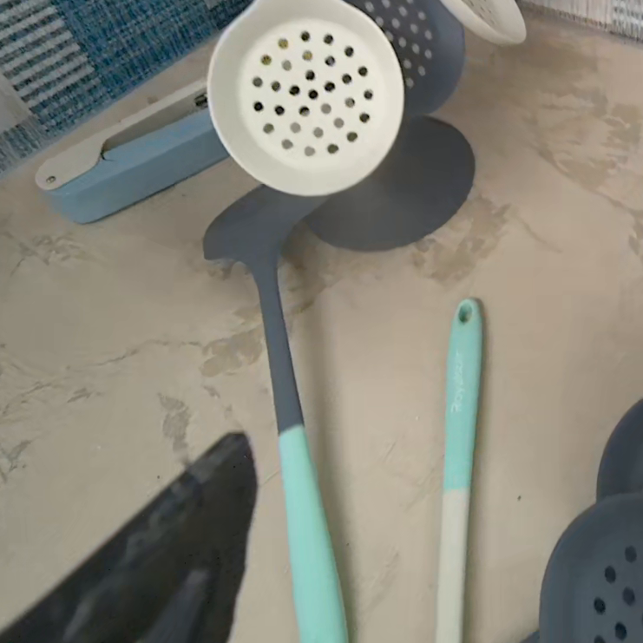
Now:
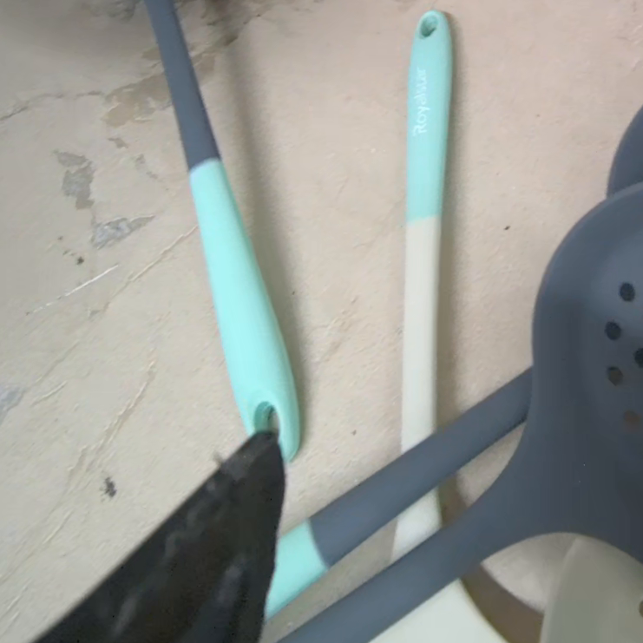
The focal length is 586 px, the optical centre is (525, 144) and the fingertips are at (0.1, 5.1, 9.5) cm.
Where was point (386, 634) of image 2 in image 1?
out of view
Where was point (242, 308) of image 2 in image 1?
[313, 560]
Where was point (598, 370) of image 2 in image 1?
[588, 639]
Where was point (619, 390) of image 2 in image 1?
out of view
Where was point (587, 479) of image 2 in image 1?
out of view
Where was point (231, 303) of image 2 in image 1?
[304, 555]
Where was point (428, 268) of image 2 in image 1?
[459, 536]
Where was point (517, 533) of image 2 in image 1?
out of view
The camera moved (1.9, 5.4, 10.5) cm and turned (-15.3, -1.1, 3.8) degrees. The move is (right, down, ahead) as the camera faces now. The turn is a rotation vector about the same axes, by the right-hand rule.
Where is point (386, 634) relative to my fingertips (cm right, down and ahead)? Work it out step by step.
Same point in image 1: out of view, so can't triangulate
Depth by eye ≈ 17.3 cm
Right of the camera ≈ -4.1 cm
Down from the camera ≈ 13.5 cm
Offset = (right, down, depth) − fingertips = (-4.1, 13.5, 17.3) − (0.1, 5.1, 9.5) = (-4.2, 8.4, 7.8) cm
Would closing now pinch that exact spot? no
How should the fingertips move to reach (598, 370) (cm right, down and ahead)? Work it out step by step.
Same point in image 1: (588, 639)
Lens distortion: small, but non-square pixels can throw off triangulation
Depth by eye ≈ 18.4 cm
Right of the camera ≈ 2.3 cm
Down from the camera ≈ 6.6 cm
Offset = (right, down, depth) − fingertips = (2.3, 6.6, 18.4) − (0.1, 5.1, 9.5) = (2.2, 1.5, 8.9) cm
Would closing now pinch that exact spot? no
